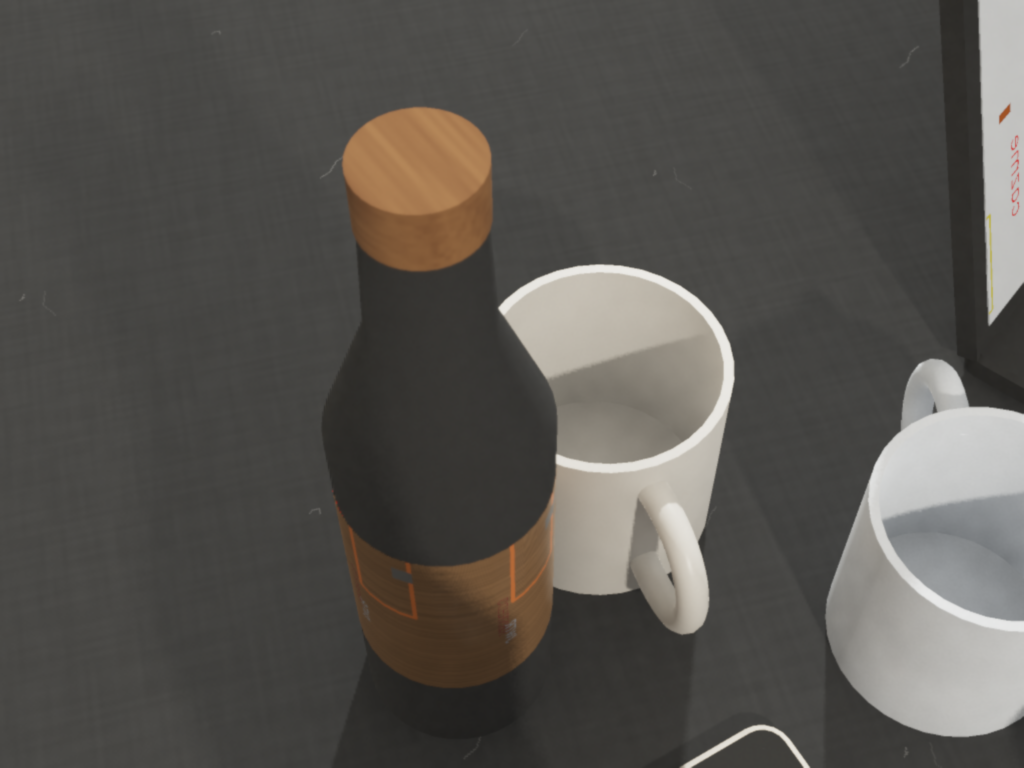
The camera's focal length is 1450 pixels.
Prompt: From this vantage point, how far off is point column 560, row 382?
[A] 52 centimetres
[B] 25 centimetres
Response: [A]

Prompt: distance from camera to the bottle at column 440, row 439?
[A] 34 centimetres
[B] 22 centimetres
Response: [A]

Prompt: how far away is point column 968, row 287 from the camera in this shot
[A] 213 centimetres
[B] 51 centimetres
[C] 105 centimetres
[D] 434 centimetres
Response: [B]

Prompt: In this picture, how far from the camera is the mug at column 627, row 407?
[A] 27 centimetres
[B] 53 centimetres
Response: [B]

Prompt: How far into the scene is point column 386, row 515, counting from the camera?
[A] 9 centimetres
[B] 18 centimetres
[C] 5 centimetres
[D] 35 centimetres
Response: [D]

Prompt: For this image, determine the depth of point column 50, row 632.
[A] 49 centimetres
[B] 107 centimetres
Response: [A]

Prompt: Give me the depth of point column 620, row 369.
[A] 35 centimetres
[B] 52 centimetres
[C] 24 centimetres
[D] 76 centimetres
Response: [B]

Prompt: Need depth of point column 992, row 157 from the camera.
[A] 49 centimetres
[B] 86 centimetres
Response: [A]

